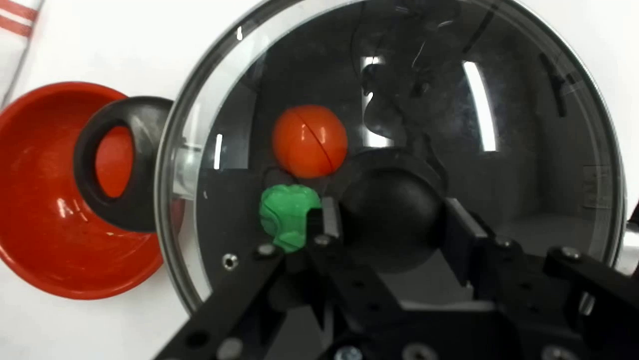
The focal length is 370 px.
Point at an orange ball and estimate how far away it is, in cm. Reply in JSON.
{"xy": [310, 141], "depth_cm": 20.8}
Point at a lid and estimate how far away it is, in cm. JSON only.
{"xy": [538, 165], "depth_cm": 20.3}
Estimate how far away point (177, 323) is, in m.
0.332
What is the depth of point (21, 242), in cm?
28.9
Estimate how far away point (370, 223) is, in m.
0.157
